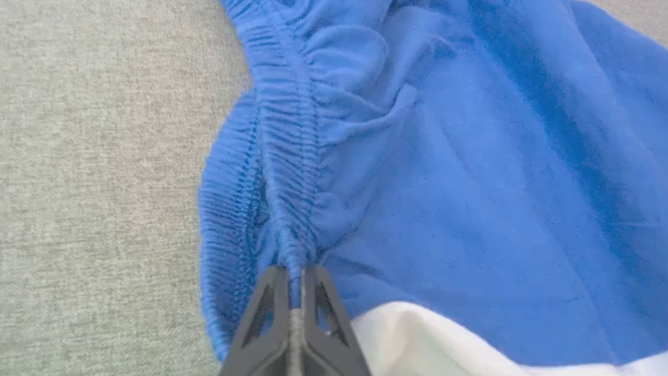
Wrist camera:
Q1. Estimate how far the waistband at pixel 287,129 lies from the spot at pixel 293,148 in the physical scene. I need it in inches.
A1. Around 0.2 in.

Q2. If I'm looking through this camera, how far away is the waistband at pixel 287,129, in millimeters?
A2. Maybe 123 mm.

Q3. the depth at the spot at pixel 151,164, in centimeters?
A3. It's about 14.1 cm away.

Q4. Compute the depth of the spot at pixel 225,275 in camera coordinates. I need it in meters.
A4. I'd say 0.112 m.

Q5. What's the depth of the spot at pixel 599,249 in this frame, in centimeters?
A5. It's about 15.0 cm away.

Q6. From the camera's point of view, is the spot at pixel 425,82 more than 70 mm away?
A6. Yes.

